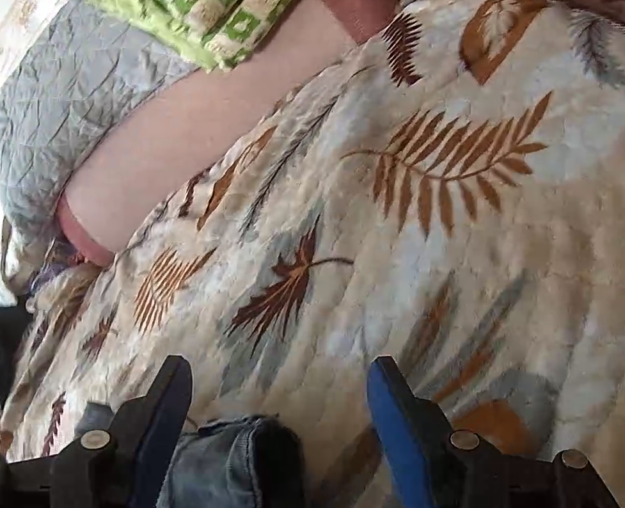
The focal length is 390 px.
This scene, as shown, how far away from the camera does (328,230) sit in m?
0.313

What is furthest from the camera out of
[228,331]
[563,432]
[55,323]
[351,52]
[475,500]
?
[55,323]

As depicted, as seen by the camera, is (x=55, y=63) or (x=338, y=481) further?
(x=55, y=63)

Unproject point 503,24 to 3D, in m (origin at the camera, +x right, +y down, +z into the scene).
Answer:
(0.195, -0.227, 0.310)

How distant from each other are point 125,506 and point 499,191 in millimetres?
250

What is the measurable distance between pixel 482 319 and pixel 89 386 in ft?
1.635

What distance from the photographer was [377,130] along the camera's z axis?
1.133 feet

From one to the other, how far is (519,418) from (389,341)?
0.304 feet

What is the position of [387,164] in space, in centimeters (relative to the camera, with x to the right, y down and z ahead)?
(6.4, -7.4, 31.8)

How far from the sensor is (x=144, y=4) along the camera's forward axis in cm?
43.4

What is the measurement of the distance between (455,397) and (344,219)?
173mm

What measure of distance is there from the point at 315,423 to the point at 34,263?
2.787 feet

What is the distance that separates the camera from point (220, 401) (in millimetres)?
291

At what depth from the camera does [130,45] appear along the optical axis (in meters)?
0.506

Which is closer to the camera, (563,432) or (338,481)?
(563,432)

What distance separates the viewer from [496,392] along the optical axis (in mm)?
163

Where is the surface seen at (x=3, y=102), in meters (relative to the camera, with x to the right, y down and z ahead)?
(-0.702, -0.359, 0.649)

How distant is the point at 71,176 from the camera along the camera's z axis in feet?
2.201

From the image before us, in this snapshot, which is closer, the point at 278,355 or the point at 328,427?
the point at 328,427

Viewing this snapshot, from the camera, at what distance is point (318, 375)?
0.243m

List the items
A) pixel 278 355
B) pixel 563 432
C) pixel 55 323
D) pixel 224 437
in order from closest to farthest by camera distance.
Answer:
pixel 563 432 < pixel 224 437 < pixel 278 355 < pixel 55 323

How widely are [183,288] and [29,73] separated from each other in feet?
2.152

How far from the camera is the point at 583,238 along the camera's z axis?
0.174m
